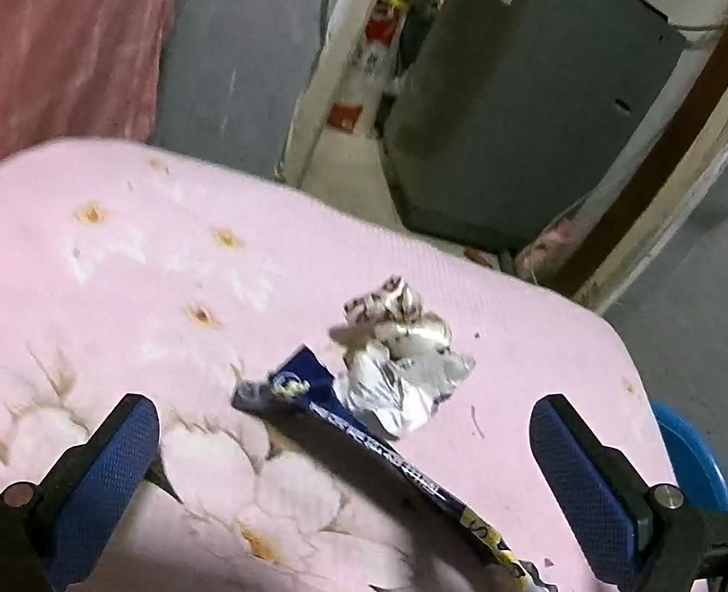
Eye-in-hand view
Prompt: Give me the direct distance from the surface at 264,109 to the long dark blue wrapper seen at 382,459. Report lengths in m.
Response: roughly 0.585 meters

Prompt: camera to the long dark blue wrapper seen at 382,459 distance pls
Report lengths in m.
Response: roughly 0.138 meters

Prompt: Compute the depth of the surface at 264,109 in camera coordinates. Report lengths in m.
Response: roughly 0.603 meters

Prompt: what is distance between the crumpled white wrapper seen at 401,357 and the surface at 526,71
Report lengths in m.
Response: roughly 0.952 meters

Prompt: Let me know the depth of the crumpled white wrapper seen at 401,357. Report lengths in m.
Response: roughly 0.199 meters

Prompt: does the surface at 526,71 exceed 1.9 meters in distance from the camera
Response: no

